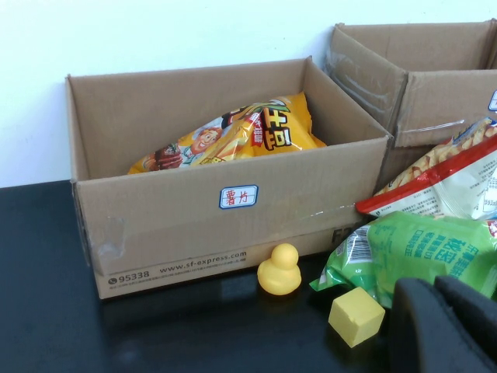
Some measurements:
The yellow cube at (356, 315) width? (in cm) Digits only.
4.9
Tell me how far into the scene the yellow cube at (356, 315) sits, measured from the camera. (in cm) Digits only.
45.3
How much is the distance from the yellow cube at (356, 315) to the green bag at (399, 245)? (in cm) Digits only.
7.9
